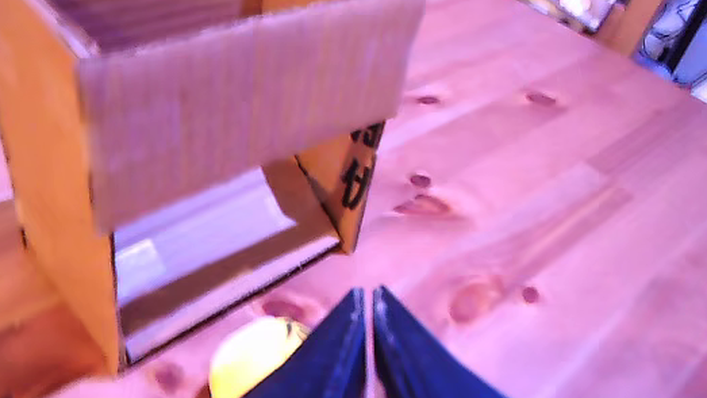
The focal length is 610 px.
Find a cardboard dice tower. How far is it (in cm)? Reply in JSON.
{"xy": [196, 61], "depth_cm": 20.0}
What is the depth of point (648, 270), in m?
0.397
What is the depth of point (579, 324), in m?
0.356
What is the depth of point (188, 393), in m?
0.287
